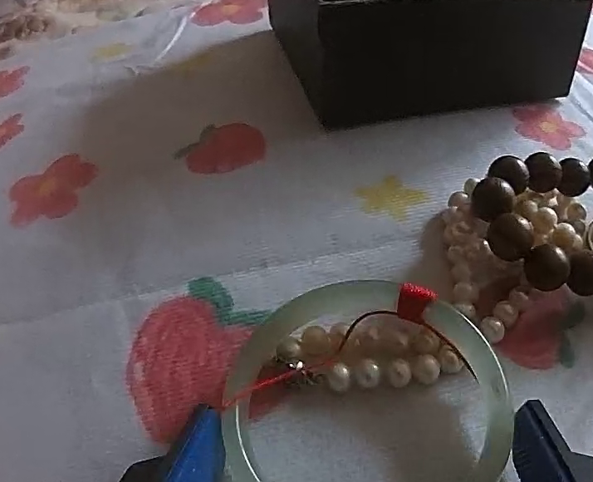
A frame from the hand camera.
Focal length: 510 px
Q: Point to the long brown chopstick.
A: There isn't a long brown chopstick in this view.
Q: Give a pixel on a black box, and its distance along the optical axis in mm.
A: (x=438, y=64), 192 millimetres
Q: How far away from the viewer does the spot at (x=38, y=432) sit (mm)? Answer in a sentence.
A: It's roughly 127 millimetres from the lens.
